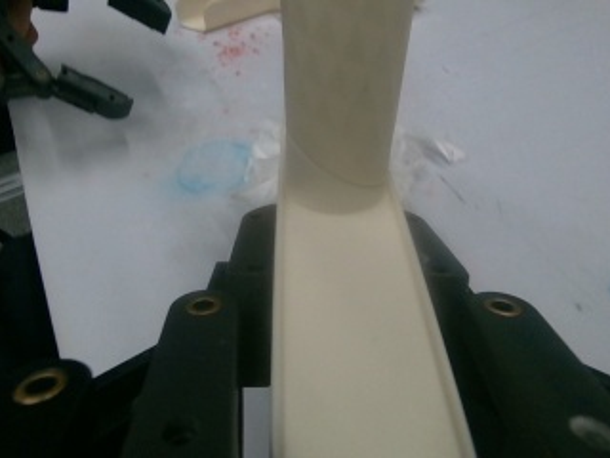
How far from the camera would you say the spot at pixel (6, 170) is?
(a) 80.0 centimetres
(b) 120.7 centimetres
b
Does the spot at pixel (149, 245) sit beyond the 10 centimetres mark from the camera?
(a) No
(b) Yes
b
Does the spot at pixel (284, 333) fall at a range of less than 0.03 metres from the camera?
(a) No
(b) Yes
a
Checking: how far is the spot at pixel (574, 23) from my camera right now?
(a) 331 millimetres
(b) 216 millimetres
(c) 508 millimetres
a
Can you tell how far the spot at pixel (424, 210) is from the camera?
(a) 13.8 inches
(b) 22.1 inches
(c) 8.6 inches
c
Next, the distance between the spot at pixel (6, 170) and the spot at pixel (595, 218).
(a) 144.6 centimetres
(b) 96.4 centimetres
a
